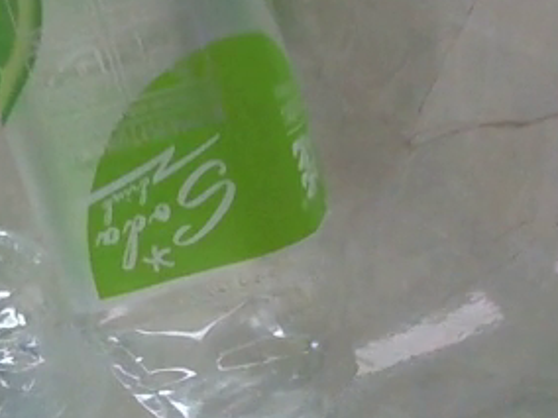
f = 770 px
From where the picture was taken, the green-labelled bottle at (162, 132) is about 14 cm away.
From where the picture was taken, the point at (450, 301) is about 20 cm away.
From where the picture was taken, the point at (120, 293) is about 15 cm away.
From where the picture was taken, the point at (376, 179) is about 20 cm away.
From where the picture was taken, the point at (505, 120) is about 19 cm away.
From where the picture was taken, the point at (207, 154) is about 14 cm away.
